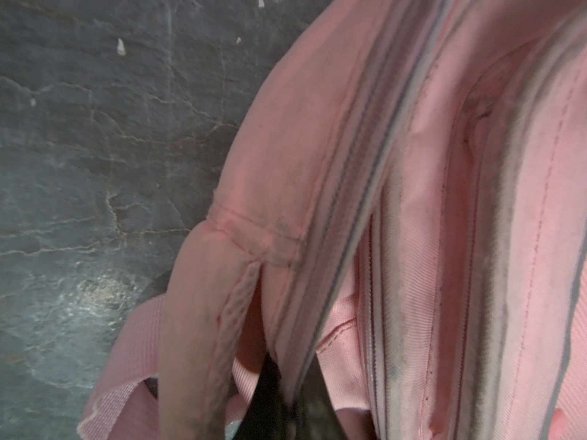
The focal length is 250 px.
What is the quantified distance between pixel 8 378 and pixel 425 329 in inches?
6.55

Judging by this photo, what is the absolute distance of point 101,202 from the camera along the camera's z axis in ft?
0.301

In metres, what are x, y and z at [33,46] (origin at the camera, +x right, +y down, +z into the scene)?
(-0.083, -0.052, 0.076)

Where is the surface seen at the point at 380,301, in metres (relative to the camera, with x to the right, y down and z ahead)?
(0.036, 0.031, 0.103)

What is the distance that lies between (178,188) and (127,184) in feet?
0.059

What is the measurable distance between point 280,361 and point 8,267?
101mm

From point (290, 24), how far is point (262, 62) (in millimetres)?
19

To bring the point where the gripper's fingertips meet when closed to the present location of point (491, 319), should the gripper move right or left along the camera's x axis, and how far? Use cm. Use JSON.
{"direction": "right", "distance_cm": 7.2}

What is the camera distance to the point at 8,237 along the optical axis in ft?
0.280

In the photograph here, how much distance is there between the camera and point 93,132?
0.086m

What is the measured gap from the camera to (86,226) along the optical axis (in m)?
0.092

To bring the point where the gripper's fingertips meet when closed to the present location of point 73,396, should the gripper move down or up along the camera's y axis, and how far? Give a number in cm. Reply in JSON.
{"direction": "down", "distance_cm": 2.1}

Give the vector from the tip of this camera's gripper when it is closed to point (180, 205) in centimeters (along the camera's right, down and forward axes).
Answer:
(-4.6, -5.3, 0.4)

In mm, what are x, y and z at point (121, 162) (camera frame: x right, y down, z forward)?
(-64, -20, 91)

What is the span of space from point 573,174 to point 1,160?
18.4 cm

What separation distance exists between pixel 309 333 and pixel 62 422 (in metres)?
0.117

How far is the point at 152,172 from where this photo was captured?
0.095 meters

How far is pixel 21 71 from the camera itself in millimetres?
77

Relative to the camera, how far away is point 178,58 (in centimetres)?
8.9

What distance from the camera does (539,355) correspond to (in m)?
0.101

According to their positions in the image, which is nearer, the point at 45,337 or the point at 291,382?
the point at 291,382

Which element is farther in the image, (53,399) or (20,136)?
(53,399)

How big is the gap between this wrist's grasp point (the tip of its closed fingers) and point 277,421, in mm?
31

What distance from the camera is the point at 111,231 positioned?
0.311 ft

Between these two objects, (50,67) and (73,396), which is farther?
(73,396)
